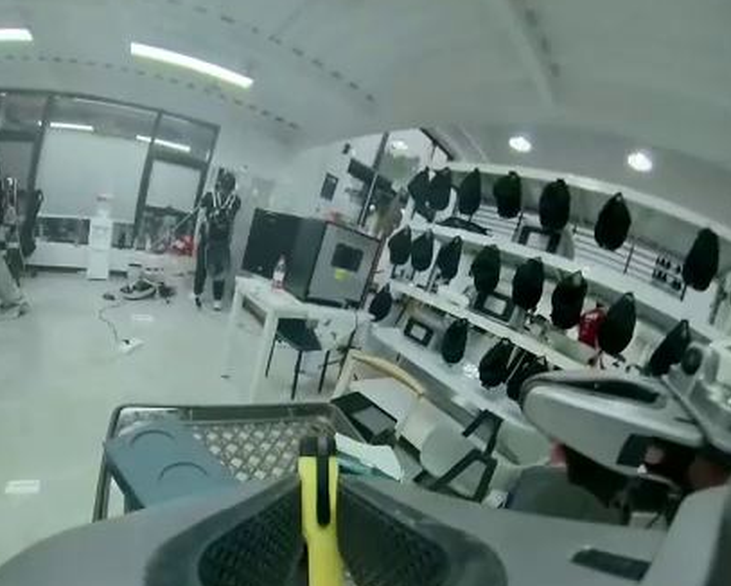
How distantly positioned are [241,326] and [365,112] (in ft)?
9.513

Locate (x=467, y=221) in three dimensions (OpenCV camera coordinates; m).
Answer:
(0.635, -0.447, 1.706)

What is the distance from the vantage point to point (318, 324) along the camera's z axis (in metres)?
1.537

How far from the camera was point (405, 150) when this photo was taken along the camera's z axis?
6.219m

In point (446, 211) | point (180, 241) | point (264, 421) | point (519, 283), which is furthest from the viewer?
point (180, 241)

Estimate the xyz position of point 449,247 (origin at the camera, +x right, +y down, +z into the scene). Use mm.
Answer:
(493, -273, 1624)

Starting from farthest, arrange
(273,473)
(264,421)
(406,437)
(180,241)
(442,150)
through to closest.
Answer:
1. (442,150)
2. (180,241)
3. (406,437)
4. (264,421)
5. (273,473)

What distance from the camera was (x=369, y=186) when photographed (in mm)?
5748

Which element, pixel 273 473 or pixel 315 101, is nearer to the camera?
pixel 273 473

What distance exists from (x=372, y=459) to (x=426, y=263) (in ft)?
4.742

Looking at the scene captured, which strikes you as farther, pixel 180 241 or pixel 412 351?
pixel 180 241

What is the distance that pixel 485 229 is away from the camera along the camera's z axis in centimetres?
165.0

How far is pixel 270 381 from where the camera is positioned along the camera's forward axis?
6.179ft

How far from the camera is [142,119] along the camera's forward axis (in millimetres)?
2847

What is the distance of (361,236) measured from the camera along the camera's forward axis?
162.4cm

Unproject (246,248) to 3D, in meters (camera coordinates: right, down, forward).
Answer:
(-0.832, -0.339, 1.841)

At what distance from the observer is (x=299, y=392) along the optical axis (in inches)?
74.02

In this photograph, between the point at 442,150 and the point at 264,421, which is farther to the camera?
the point at 442,150

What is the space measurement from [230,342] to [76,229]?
3.469 m

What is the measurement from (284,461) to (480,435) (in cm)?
122.3

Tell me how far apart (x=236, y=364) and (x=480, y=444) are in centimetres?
184.2

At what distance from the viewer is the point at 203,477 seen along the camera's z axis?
1.018ft

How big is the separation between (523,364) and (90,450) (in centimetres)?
217.5
